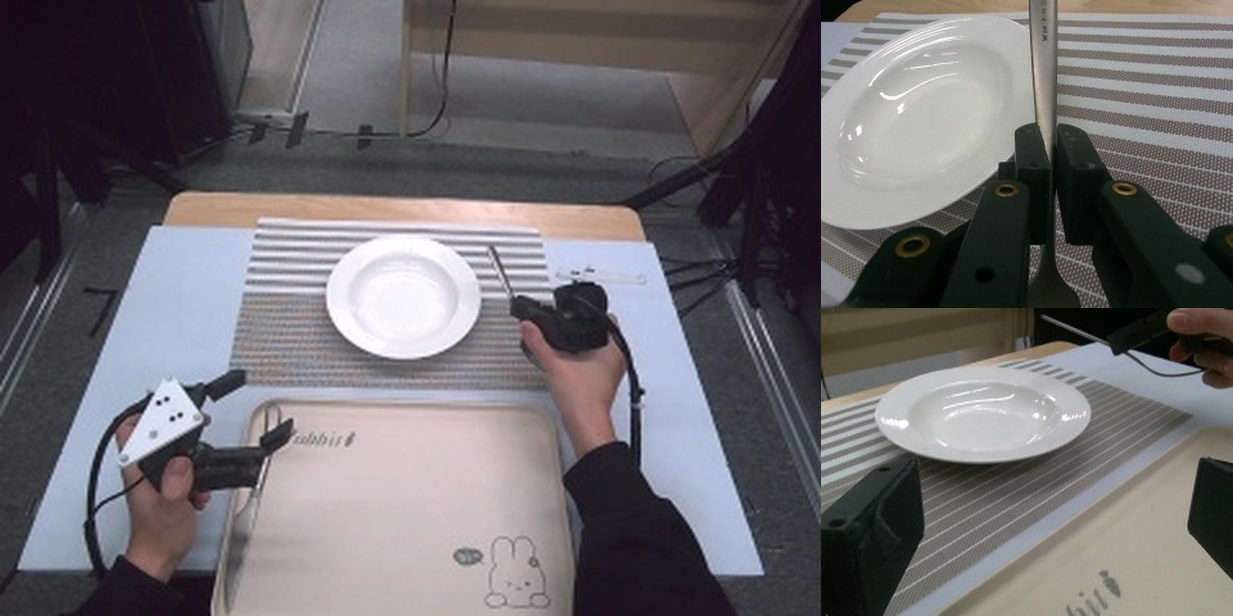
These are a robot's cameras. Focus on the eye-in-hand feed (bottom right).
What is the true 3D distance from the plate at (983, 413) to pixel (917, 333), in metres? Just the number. 1.413
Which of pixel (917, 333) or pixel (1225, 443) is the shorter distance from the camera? pixel (1225, 443)
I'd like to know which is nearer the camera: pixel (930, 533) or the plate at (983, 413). pixel (930, 533)
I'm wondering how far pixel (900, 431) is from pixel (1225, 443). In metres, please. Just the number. 0.332
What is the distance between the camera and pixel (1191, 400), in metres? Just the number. 0.464
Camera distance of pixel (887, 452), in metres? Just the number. 0.330
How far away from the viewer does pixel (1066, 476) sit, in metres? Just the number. 0.311
